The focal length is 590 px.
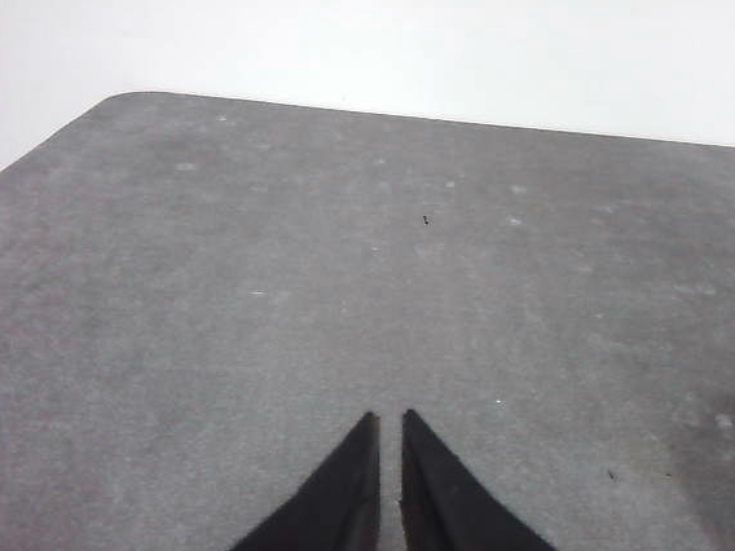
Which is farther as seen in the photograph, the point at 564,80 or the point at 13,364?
the point at 564,80

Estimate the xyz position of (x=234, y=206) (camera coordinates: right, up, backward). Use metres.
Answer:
(-0.104, 0.054, -0.469)

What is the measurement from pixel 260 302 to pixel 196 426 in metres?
0.103

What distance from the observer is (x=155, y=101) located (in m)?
0.674

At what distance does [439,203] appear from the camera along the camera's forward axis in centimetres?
50.8

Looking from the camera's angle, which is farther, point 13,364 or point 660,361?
point 660,361

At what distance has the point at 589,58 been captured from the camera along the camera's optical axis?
0.663 meters

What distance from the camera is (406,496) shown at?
107mm

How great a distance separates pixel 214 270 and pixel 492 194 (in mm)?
269

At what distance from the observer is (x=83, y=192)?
1.531 feet

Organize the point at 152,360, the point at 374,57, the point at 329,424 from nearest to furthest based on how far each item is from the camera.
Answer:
the point at 329,424 → the point at 152,360 → the point at 374,57

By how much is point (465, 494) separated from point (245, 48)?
665 mm

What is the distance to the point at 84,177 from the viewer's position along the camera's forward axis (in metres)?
0.487

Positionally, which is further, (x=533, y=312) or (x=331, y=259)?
(x=331, y=259)

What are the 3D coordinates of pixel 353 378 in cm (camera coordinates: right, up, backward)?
(-0.7, -5.4, -31.0)

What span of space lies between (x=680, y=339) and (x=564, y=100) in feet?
1.347

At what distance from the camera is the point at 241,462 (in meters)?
0.259

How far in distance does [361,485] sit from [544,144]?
63.9cm

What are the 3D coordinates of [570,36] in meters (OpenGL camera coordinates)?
(0.224, 0.264, -0.651)

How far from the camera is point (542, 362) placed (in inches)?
13.12

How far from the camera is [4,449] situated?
10.07 inches

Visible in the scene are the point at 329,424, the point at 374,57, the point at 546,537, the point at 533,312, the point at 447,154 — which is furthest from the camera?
the point at 374,57

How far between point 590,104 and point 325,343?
0.519m
